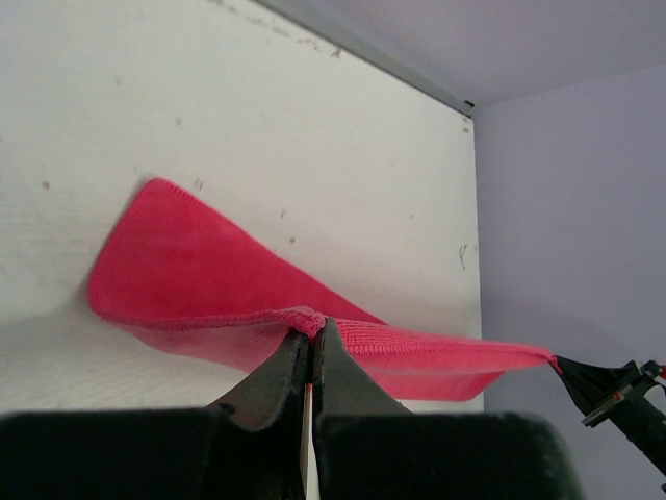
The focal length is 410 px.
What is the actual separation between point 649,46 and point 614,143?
171mm

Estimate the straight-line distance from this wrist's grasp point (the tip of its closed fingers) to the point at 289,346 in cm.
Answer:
3.9

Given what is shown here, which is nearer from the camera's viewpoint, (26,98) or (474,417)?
(474,417)

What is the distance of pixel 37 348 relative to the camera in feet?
0.72

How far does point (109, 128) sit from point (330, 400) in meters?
0.25

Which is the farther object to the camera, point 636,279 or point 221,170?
point 636,279

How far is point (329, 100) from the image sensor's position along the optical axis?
1.402 feet

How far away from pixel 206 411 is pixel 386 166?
508 millimetres

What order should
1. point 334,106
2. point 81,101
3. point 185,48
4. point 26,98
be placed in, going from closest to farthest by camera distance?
point 26,98, point 81,101, point 185,48, point 334,106

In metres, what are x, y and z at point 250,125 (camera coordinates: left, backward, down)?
(0.075, -0.341, -0.108)

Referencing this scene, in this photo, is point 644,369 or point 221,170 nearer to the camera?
point 221,170

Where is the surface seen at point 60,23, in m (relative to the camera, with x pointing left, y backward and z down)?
(0.160, -0.230, -0.132)

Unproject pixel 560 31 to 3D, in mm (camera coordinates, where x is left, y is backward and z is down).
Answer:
(-282, -513, -283)

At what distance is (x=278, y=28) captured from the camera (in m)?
0.37

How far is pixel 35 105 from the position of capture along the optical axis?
0.722ft

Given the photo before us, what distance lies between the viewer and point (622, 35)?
53.5 cm

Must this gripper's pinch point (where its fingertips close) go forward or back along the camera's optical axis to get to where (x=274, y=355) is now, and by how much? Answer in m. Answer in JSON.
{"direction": "back", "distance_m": 0.045}

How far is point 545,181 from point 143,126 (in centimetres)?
73.5

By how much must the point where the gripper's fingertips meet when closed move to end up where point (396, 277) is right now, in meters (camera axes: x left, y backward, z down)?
(-0.084, -0.391, 0.008)

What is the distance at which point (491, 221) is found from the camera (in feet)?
2.76

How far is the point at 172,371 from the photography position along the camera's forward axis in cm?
28.2

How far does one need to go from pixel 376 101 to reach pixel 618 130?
1.602 ft

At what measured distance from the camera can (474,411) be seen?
1.32 inches

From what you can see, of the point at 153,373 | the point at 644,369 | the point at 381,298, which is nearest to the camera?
the point at 153,373

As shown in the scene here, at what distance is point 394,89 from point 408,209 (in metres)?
0.16

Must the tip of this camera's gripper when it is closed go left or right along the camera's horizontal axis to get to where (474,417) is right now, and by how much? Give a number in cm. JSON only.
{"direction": "right", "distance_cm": 1.9}

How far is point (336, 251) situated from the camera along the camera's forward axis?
43.5 centimetres
